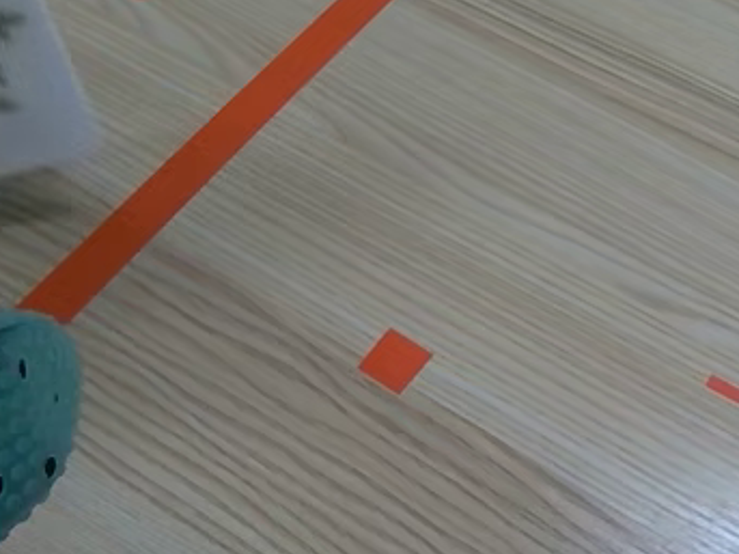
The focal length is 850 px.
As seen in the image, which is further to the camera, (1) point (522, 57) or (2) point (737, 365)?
(1) point (522, 57)

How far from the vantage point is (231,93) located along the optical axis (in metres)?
0.369

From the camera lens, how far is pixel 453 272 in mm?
320

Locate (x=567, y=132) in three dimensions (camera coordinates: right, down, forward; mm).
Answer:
(84, -61, 352)

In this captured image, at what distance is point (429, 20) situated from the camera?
0.387 metres

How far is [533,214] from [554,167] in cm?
2.6

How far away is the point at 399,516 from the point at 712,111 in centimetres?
22.1

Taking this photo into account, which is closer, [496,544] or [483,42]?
[496,544]

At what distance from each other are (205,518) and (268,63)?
0.643 ft

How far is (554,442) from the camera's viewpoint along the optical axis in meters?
0.285

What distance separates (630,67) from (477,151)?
8.5cm

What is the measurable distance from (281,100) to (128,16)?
83 millimetres

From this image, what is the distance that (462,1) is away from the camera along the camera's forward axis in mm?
392

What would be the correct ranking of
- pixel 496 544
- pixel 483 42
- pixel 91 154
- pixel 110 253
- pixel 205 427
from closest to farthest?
pixel 496 544
pixel 205 427
pixel 110 253
pixel 91 154
pixel 483 42

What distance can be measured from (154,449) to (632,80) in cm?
24.8

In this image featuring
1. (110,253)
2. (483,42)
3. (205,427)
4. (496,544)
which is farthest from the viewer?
(483,42)

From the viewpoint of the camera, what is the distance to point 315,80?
37.1cm

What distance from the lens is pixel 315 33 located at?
0.385m

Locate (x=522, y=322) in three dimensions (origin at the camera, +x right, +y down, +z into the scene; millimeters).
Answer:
(57, 17, 309)

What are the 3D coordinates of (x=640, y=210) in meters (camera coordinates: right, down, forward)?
(0.109, -0.027, 0.331)

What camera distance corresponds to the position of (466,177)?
342 millimetres

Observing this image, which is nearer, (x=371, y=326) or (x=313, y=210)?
(x=371, y=326)

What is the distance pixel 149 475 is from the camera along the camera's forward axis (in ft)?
0.942
